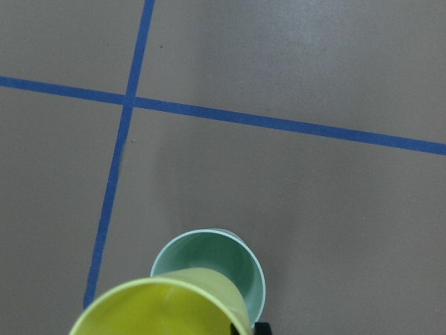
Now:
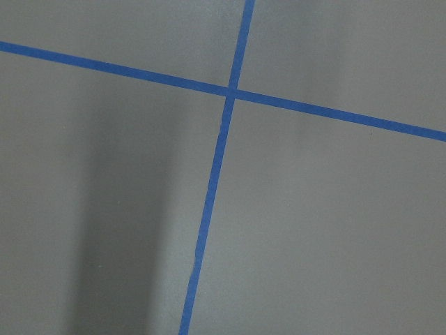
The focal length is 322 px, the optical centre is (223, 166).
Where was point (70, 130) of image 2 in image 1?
[369, 221]
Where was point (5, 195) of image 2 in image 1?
[292, 302]
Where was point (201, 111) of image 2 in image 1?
out of view
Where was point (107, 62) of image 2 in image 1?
[412, 138]
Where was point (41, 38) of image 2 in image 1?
[331, 114]
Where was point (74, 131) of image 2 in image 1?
[374, 222]
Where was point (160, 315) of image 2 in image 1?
out of view
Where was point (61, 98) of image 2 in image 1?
[358, 183]
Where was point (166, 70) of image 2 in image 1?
out of view
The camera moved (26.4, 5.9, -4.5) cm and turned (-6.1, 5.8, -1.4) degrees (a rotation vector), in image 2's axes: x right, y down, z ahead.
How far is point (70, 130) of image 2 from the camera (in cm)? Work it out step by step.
Match in image 1: (369, 221)
Lens distortion: small
Corrected for the turn = (369, 221) rotated by (6.1, -5.8, 1.4) degrees = (329, 188)
Shift in x = 329 − 70 = 259 px
Pixels from centre = 329 − 223 = 106 px
Depth = (focal length × move right − pixels from centre × move ahead) ÷ shift = (322 × 26.4 − 106 × (-4.5)) ÷ 259 = (8500.8 − (-477)) ÷ 259 = 8977.8 ÷ 259 = 34.7 cm
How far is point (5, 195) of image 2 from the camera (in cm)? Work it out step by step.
Match in image 1: (292, 302)
Lens distortion: small
Corrected for the turn = (292, 302) rotated by (6.1, -5.8, 1.4) degrees = (254, 263)
Shift in x = 254 − 5 = 249 px
Pixels from centre = 254 − 223 = 31 px
Depth = (focal length × move right − pixels from centre × move ahead) ÷ shift = (322 × 26.4 − 31 × (-4.5)) ÷ 249 = (8500.8 − (-139.5)) ÷ 249 = 8640.3 ÷ 249 = 34.7 cm
